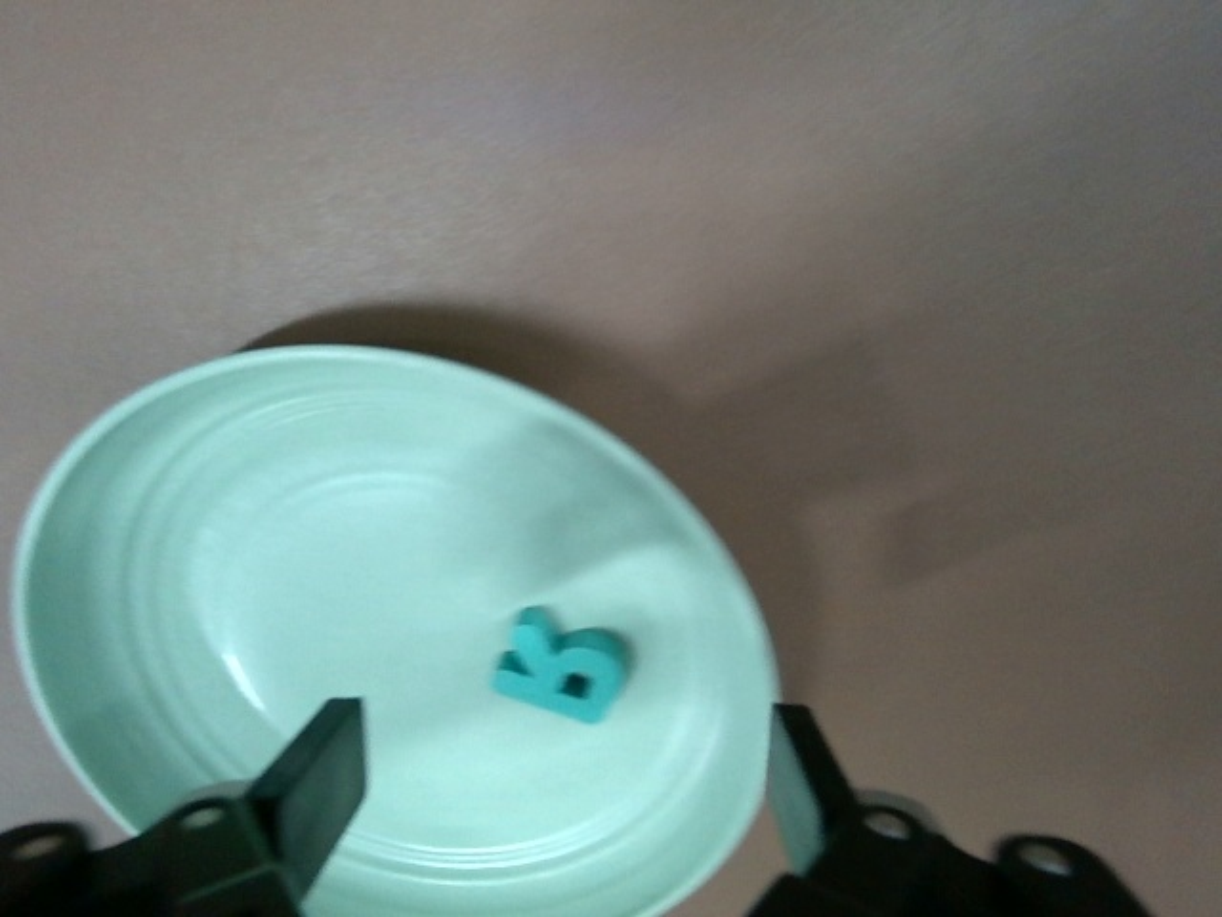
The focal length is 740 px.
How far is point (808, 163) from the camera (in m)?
0.159
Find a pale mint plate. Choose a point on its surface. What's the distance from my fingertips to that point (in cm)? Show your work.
Where the fingertips would meet: pixel (570, 746), depth ≈ 16.4 cm
Pale mint plate: pixel (230, 554), depth ≈ 20.4 cm
Forward = object depth − fingertip depth = 20.4 − 16.4 = 4.0 cm
Right of the fingertips ≈ -9.7 cm
Down from the fingertips ≈ -3.8 cm
Distance = √(forward² + right² + down²) = √(4.0² + (-9.7)² + (-3.8)²) = 11.2 cm
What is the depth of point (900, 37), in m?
0.149
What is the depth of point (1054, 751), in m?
0.216
